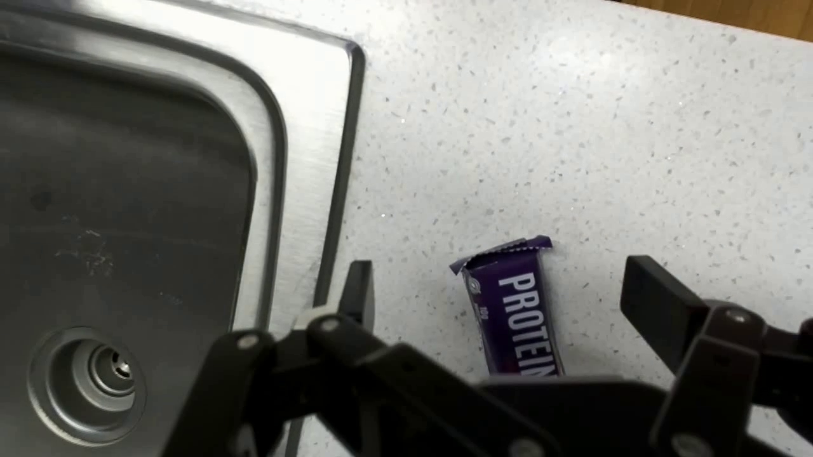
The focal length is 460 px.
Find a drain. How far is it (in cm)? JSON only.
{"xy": [86, 379], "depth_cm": 46.1}
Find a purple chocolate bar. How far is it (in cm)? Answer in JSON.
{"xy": [500, 270], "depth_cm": 22.4}
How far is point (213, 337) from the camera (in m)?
0.403
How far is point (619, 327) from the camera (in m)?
0.241
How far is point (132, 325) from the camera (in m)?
0.413
